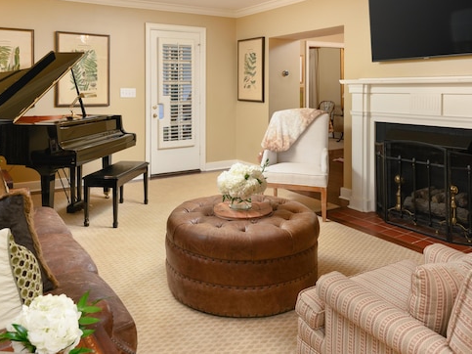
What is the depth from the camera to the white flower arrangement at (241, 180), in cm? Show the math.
Edges: (216, 183), (267, 183)
Physical span across the view ~ 32.0 cm
Apparent span = 267 - 216 = 51 px
Focal length ~ 460 px
Distance = focal length * physical span / apparent span = 460 * 32.0 / 51 = 288.6 cm
